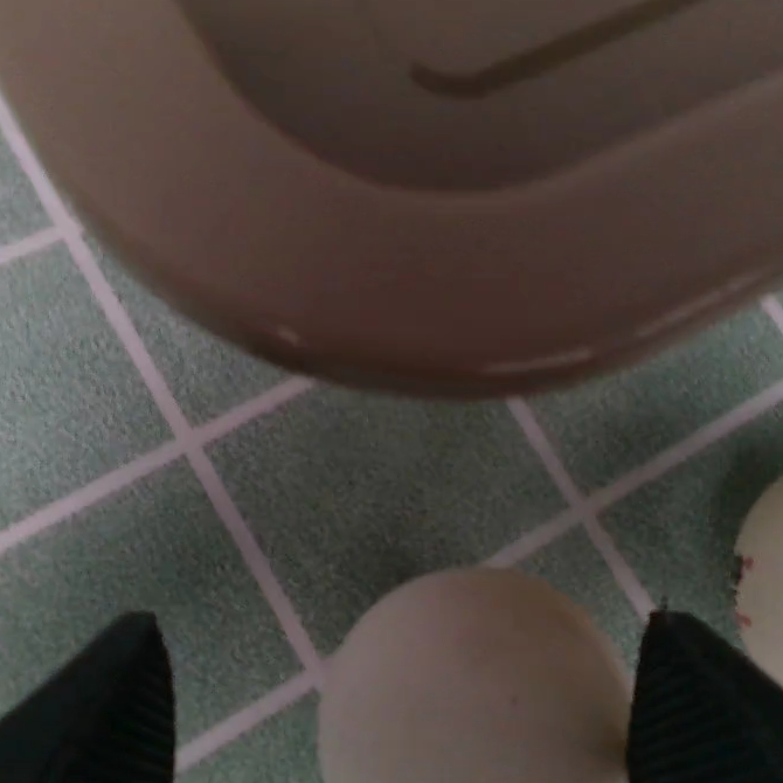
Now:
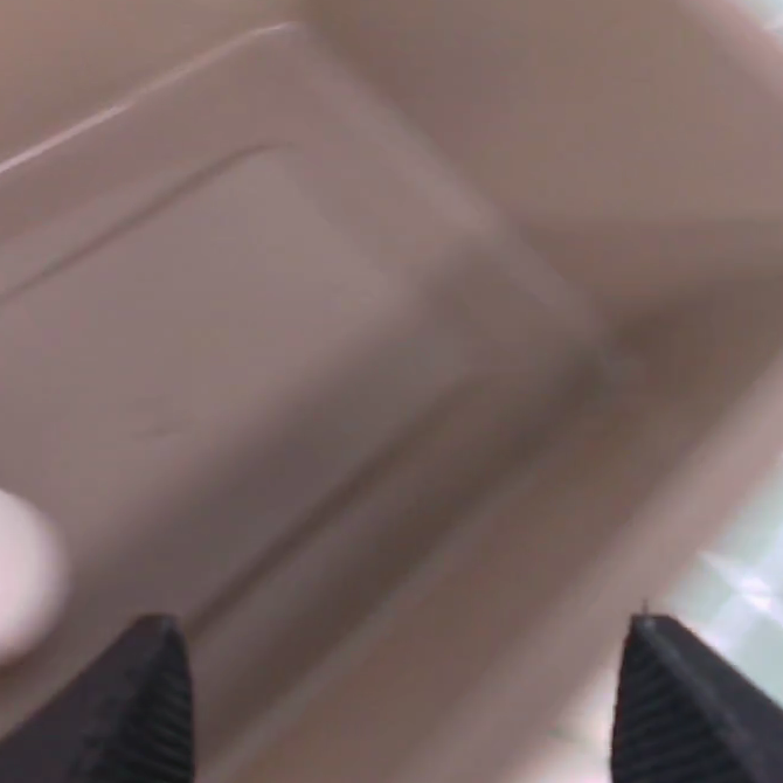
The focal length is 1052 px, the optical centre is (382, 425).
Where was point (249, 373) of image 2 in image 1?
out of view
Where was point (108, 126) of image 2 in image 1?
out of view
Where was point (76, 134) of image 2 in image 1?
out of view
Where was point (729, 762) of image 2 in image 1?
on the gripper
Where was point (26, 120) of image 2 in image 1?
out of view
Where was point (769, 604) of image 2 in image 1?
out of view
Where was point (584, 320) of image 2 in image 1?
out of view
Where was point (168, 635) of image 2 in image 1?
on the gripper
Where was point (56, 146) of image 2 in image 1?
out of view
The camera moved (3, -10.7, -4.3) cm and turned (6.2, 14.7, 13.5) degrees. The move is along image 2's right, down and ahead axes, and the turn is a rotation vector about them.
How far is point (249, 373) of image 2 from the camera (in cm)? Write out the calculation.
Same point in image 1: out of view, so can't triangulate
Estimated depth ≈ 28.1 cm
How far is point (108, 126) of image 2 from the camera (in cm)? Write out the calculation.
Same point in image 1: out of view, so can't triangulate
Estimated depth ≈ 30.3 cm
